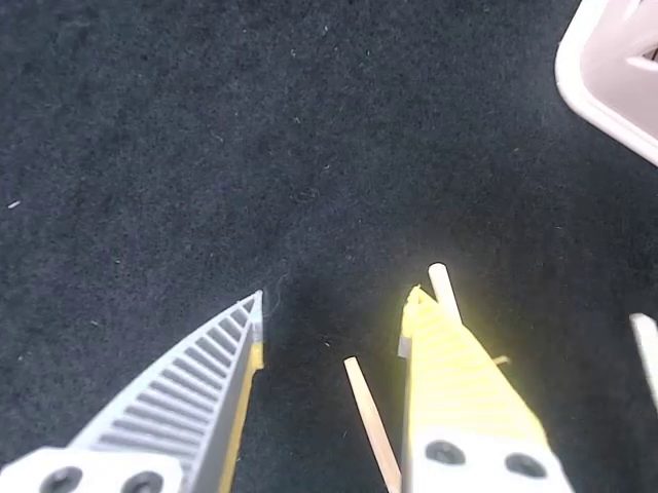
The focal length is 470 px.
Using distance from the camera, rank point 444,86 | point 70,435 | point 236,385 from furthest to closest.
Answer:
1. point 444,86
2. point 70,435
3. point 236,385

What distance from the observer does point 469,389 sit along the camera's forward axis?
0.091 meters

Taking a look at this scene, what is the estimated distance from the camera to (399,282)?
153 mm

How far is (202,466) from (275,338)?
0.249 ft

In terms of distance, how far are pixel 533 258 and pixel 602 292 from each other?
0.028m

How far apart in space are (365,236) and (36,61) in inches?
4.48

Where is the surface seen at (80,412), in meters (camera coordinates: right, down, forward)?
(-0.069, 0.051, 0.138)

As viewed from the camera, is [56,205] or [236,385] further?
[56,205]

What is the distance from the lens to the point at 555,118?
0.163m

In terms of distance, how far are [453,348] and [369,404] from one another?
0.180ft

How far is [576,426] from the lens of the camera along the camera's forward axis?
0.524ft

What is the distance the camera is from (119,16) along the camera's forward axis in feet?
0.474

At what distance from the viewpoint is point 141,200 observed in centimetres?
14.3

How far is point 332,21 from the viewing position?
153 mm

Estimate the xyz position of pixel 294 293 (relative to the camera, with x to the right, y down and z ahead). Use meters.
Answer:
(-0.007, 0.017, 0.148)

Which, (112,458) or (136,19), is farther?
(136,19)

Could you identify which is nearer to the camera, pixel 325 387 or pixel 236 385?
pixel 236 385

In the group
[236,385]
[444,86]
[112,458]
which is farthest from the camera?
[444,86]

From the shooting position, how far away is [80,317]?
0.139 m

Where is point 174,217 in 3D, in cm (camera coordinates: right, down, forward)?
(-4.4, -0.7, 14.4)

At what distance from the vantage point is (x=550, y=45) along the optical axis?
0.164 m

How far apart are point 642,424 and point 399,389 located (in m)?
0.089

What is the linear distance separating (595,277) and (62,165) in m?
0.178
